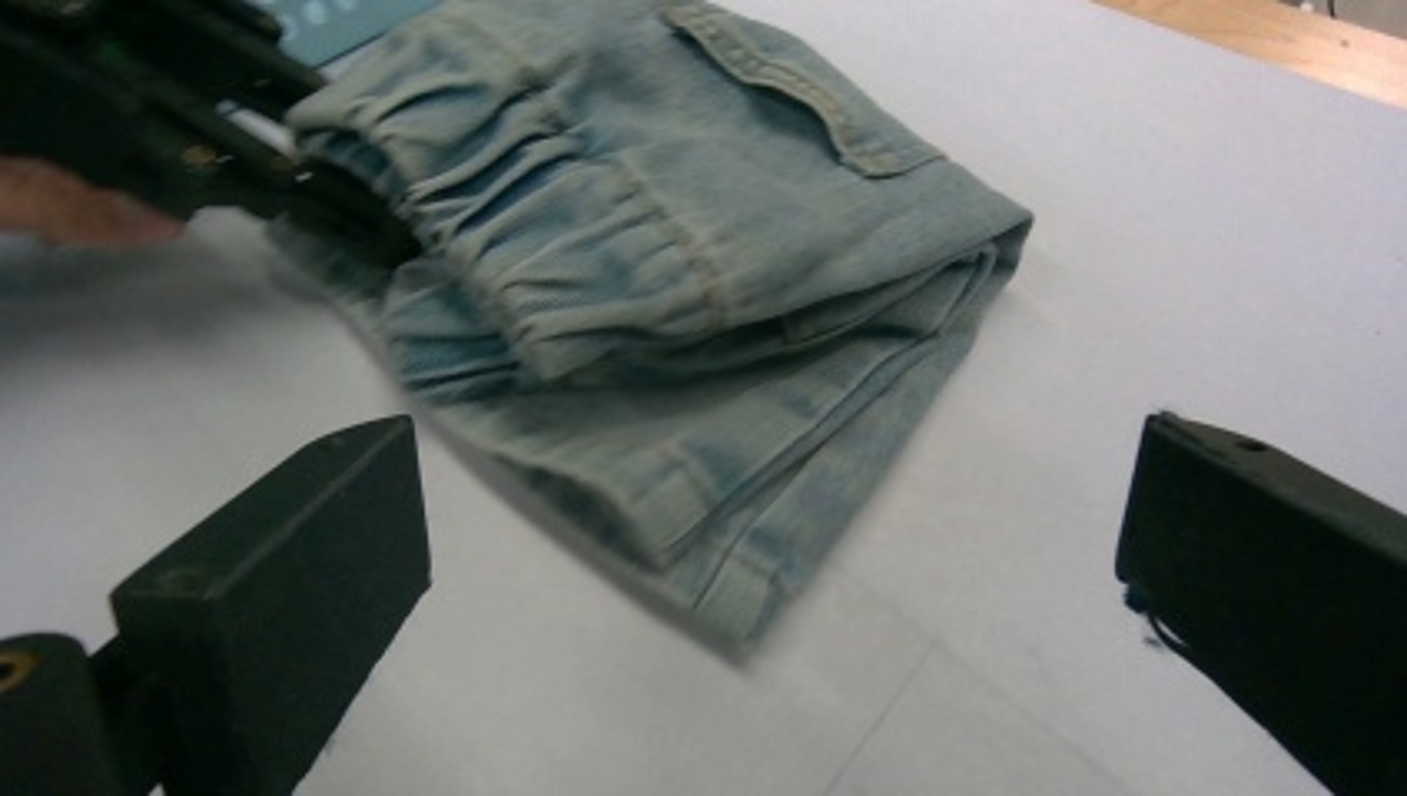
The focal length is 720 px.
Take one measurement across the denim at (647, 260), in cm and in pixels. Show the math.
Physical size ≈ 18.6 cm
Edges: (371, 55), (898, 447)
Apparent size = √((898 − 371)² + (447 − 55)²) = 657 px
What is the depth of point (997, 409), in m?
0.211
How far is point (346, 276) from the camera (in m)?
0.229
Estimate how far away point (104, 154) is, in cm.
17.0
